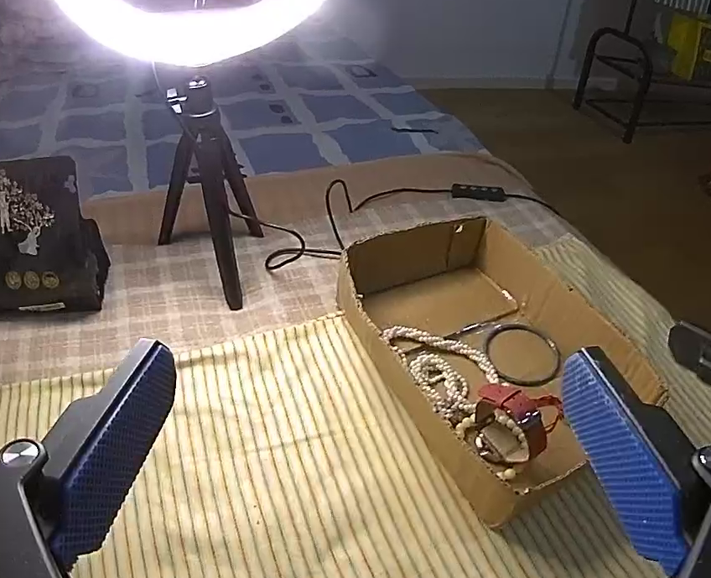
depth reading for the spot at 707,75 = 173.7 centimetres.
more distant: the spot at 585,46 or the spot at 106,199 = The spot at 585,46.
the spot at 149,544 depth from viewpoint = 28.9 centimetres.
the spot at 308,353 distance to camera = 43.1 centimetres.
measured depth of the spot at 471,178 = 68.7 centimetres.
camera-to-spot at 504,463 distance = 35.3 centimetres.
